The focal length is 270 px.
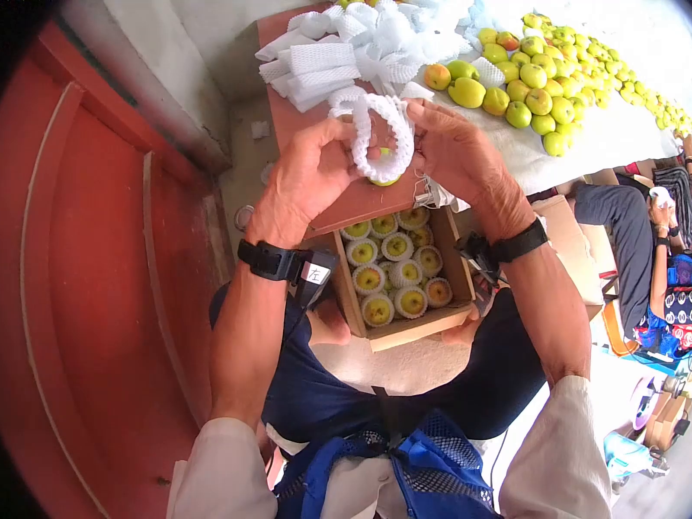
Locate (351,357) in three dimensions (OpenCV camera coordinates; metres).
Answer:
(0.013, 0.306, 0.795)

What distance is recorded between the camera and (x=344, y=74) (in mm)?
424

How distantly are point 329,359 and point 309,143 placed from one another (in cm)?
71.7

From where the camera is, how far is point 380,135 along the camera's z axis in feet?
0.850

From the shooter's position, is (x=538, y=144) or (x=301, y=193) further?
(x=538, y=144)

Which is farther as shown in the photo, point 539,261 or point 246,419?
point 246,419

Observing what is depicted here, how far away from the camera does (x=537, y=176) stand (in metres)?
0.427

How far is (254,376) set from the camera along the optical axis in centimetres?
28.4

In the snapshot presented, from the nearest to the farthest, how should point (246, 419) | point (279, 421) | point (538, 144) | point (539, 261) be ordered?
point (539, 261) < point (246, 419) < point (279, 421) < point (538, 144)

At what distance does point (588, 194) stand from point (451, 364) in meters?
0.721

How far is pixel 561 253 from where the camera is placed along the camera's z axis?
0.677m

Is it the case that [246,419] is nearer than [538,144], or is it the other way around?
[246,419]

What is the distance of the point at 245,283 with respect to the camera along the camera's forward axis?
0.268 meters

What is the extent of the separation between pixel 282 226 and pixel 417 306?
18.71 inches

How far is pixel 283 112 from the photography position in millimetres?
471

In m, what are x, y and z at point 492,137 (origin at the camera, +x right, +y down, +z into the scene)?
(0.295, -0.254, 0.441)

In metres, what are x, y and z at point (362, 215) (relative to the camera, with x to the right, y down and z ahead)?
(0.027, -0.073, 0.436)

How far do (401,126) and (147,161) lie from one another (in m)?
0.592

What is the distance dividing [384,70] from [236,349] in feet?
1.759

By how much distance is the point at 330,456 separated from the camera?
23.3 cm

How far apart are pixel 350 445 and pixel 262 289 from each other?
0.234 m

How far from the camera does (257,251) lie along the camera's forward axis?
25.9 centimetres

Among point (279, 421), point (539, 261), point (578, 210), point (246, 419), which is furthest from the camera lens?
point (578, 210)
